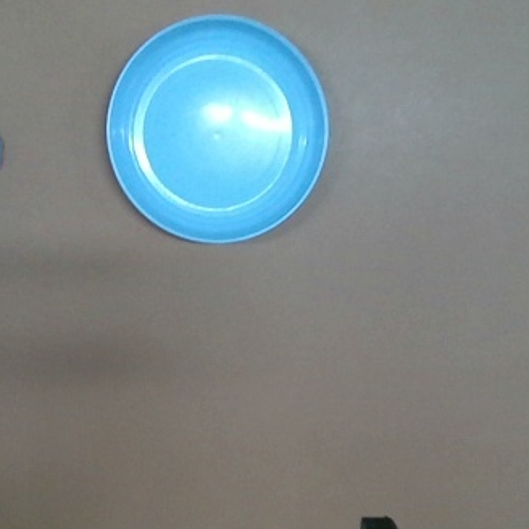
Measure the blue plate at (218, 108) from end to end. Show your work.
Physical size ≈ 19.8 cm
Edges: (218, 16), (218, 242)
Size in the image = 242 - 16 = 226 px
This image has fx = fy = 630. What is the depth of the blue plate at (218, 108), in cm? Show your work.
Depth = focal length * physical size / size in the image = 630 * 19.8 / 226 = 55.2 cm
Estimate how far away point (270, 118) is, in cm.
56.9
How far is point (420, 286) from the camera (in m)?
0.611
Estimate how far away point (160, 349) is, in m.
0.622
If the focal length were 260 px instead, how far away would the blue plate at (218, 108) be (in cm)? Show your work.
Depth = focal length * physical size / size in the image = 260 * 19.8 / 226 = 22.8 cm
